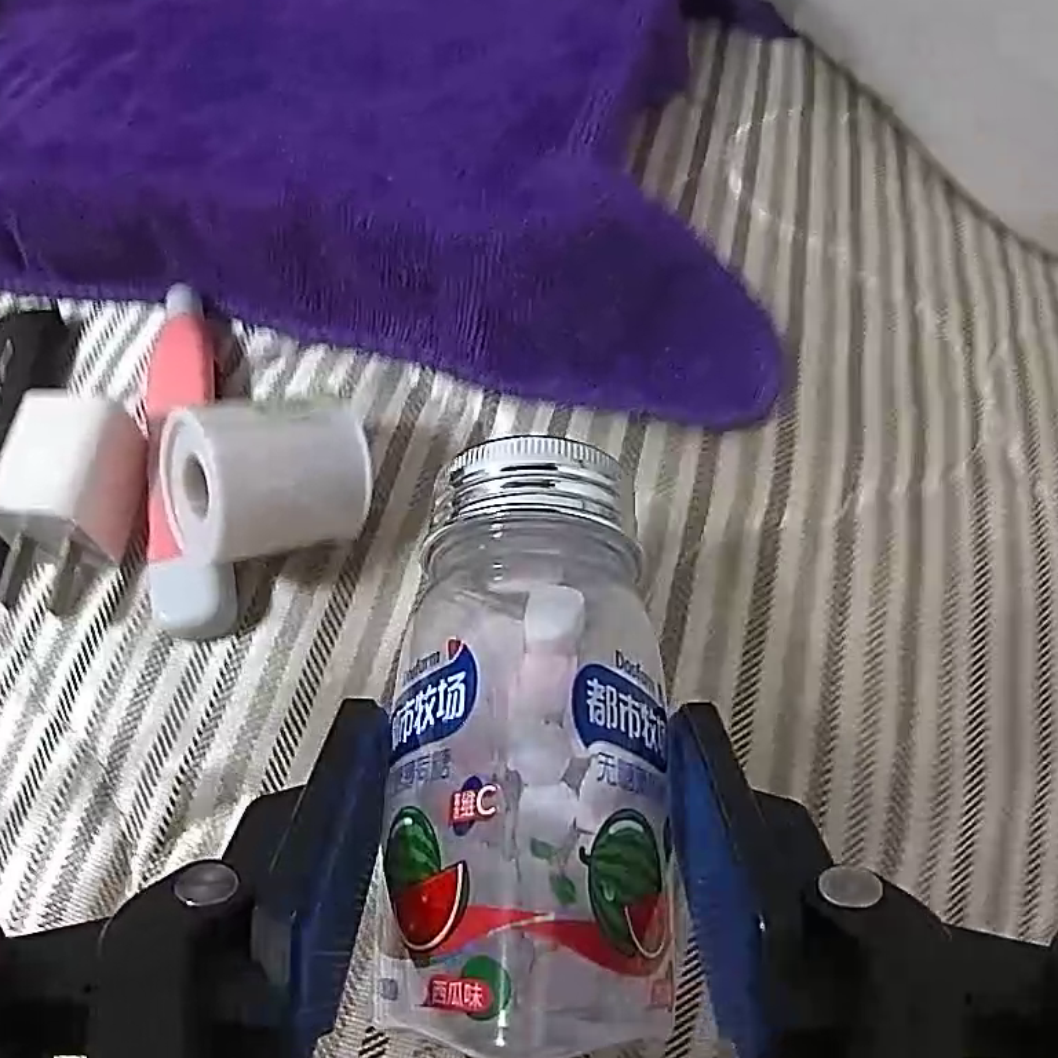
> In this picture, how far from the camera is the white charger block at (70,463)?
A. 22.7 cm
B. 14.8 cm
B.
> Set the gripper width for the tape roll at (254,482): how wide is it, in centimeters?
2.7 cm
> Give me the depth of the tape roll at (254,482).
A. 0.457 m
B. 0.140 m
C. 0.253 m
B.
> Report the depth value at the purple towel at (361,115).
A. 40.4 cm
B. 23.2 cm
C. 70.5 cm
B.
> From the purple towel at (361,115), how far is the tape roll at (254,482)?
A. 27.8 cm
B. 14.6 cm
B.
